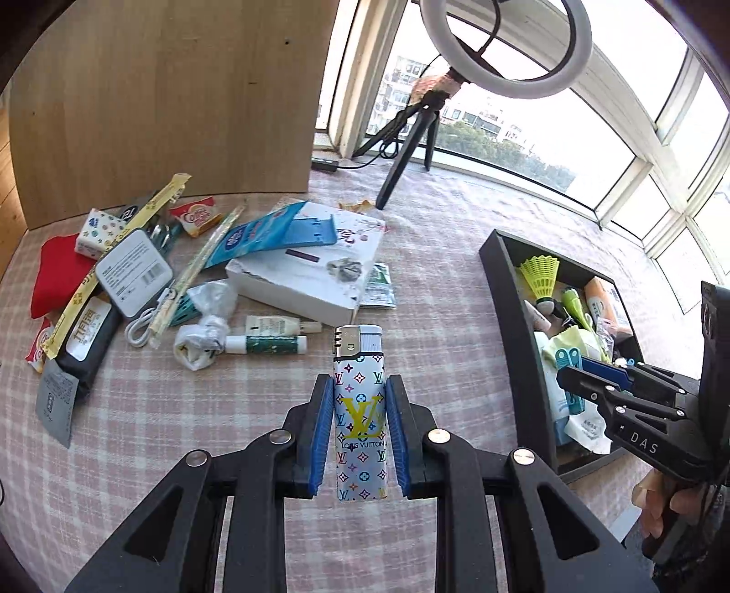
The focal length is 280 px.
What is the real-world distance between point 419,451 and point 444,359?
0.203 meters

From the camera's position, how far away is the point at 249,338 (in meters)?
0.217

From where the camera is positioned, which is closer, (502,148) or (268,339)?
(268,339)

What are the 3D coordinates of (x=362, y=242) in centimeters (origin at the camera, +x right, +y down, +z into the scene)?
(0.2, -6.3, 25.8)

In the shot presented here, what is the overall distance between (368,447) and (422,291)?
0.220 metres

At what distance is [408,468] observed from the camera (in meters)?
0.068

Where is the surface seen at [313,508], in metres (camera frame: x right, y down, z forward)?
(-0.036, 0.151, 0.171)

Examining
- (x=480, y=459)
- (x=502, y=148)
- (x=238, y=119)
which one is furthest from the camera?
(x=502, y=148)

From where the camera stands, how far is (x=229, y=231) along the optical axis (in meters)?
0.282

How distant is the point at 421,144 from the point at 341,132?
174 mm

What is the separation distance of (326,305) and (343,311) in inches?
0.56

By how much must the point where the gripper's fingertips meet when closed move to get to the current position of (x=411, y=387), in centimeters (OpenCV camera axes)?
(4.6, 3.6, 11.2)

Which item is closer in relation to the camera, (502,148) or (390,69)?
(390,69)

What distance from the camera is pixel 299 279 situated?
0.739 feet

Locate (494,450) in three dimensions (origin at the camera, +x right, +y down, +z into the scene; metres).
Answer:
(0.130, 0.137, 0.225)

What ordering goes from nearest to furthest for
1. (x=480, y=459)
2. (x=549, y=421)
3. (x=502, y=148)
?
(x=480, y=459), (x=549, y=421), (x=502, y=148)

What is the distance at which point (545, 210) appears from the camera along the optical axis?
544 millimetres

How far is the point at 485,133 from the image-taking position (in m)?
0.460

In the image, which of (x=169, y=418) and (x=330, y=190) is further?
(x=330, y=190)

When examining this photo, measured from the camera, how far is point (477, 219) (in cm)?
41.8

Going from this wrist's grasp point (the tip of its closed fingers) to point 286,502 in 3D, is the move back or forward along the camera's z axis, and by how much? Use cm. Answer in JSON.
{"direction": "forward", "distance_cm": 3.8}

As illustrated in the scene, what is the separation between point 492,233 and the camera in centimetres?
33.5

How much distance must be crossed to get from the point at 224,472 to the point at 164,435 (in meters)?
0.167

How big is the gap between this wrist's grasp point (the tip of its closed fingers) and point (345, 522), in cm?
13.5

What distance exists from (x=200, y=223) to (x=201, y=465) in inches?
11.72

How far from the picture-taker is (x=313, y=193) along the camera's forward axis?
0.353m

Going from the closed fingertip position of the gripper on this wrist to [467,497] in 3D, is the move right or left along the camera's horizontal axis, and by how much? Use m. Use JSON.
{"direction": "right", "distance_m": 0.026}
